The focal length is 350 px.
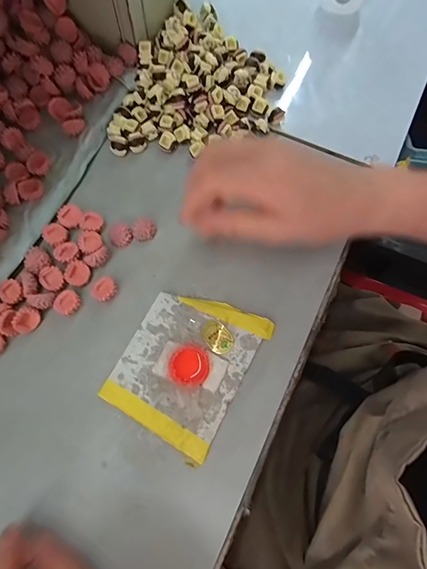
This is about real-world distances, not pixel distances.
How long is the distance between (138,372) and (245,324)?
0.091 m

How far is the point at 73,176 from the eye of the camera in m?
0.306

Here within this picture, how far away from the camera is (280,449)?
390 mm

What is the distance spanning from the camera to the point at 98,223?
295 mm

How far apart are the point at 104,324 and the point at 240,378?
0.376 feet

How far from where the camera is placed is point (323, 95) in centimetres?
34.9

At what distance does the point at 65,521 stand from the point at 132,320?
0.141 metres

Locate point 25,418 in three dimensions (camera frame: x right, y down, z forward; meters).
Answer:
(-0.142, 0.101, 0.260)

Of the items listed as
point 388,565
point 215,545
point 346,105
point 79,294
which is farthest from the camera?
point 346,105

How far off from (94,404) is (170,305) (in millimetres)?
93

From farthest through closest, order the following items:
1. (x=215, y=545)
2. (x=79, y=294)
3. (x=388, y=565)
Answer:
(x=79, y=294) → (x=215, y=545) → (x=388, y=565)

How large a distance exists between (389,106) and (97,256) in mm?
319

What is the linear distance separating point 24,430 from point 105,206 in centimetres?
19.1

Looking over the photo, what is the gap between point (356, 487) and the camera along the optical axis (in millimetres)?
271

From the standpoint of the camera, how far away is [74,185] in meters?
0.307

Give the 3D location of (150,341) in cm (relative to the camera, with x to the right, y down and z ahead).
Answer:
(-5.0, 4.4, 27.3)

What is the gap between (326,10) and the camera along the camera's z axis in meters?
0.377

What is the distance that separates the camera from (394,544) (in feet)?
0.666

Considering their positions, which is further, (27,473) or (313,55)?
(313,55)

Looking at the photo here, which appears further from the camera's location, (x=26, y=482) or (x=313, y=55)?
(x=313, y=55)

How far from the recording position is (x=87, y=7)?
29.9 centimetres

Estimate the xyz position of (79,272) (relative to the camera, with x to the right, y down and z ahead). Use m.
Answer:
(-0.110, -0.010, 0.281)
